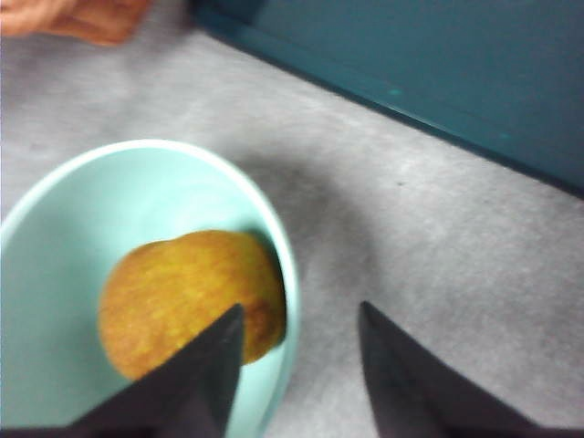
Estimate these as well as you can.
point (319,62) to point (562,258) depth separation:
0.039 meters
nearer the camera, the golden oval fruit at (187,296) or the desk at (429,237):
the golden oval fruit
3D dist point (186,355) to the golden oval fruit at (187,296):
0.051 meters
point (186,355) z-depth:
0.090 meters
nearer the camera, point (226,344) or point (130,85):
point (226,344)
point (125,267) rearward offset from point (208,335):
0.055 meters
